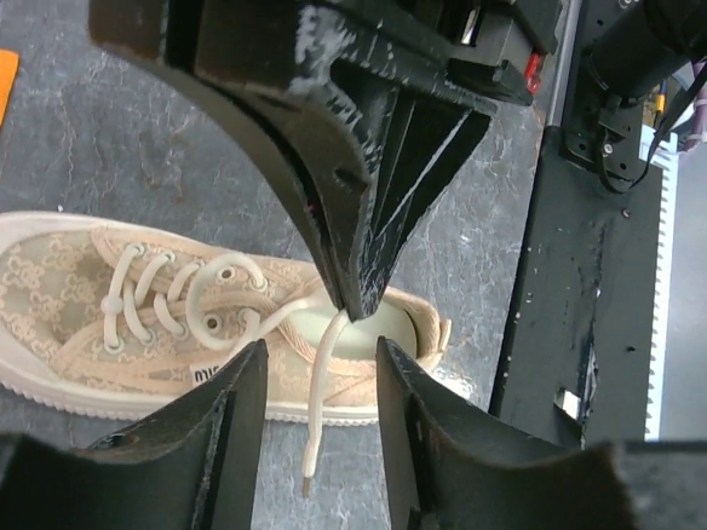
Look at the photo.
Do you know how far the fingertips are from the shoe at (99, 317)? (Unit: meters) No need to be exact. About 0.14 meters from the shoe at (99, 317).
